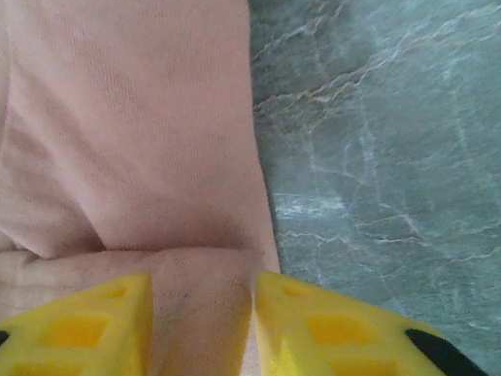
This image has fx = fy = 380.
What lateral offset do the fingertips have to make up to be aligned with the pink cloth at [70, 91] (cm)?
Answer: Left by 3.5 cm.
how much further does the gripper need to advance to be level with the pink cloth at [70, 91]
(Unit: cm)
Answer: Around 2.7 cm.
